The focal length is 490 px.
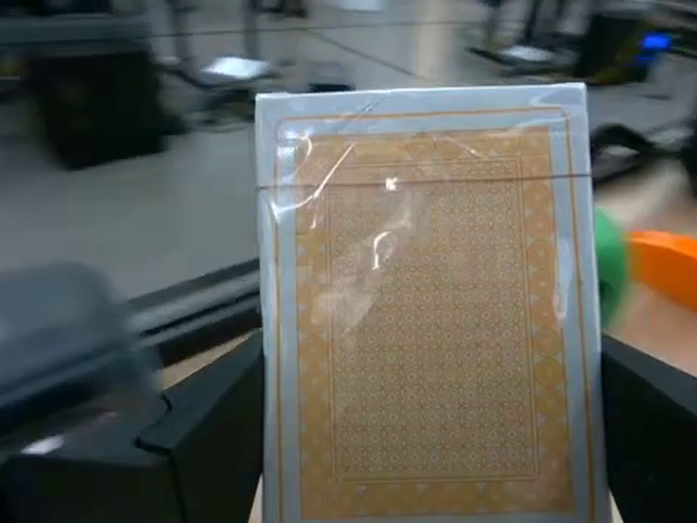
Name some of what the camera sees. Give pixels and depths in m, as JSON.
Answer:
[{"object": "card pack", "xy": [425, 293], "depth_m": 0.091}]

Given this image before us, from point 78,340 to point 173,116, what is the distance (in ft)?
8.826

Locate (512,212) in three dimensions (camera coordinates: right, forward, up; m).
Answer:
(0.032, 0.092, 0.009)

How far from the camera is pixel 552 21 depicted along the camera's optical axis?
3.892m

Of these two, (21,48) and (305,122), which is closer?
(305,122)

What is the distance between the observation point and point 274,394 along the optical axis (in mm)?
92

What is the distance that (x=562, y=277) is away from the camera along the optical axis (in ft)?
0.294

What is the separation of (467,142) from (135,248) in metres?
1.838

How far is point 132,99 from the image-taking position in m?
2.163

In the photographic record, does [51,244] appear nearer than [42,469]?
No

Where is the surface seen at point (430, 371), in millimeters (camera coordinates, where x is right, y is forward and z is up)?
(15, 90, -21)

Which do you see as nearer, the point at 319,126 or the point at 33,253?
the point at 319,126

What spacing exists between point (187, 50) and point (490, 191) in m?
3.316

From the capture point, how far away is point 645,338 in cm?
30.1

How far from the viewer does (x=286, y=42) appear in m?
3.699

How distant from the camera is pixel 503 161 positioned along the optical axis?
93mm

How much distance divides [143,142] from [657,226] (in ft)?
7.442

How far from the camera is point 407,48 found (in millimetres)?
4142
